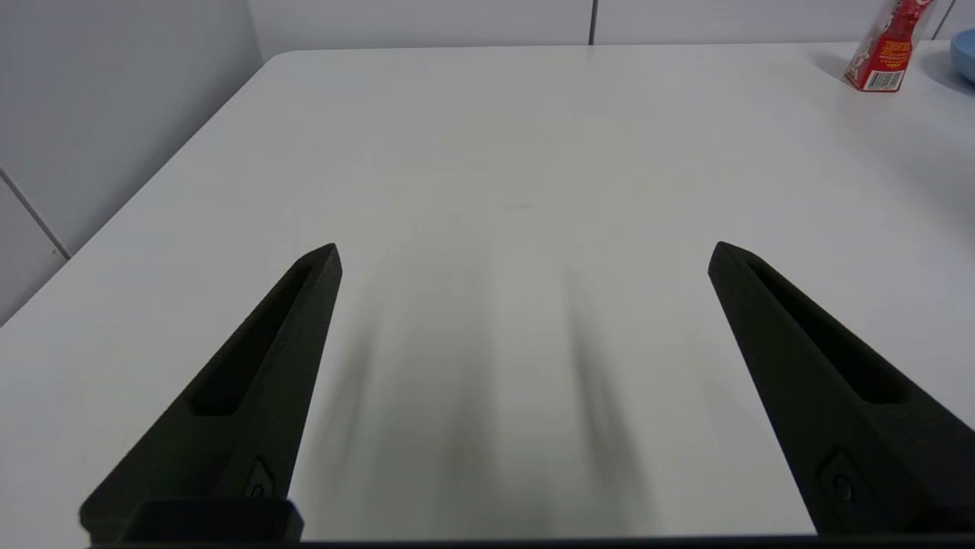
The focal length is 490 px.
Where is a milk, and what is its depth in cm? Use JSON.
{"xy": [884, 47], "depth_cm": 44.0}
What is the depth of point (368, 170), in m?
0.37
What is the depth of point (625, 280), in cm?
27.2
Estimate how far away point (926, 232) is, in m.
0.30
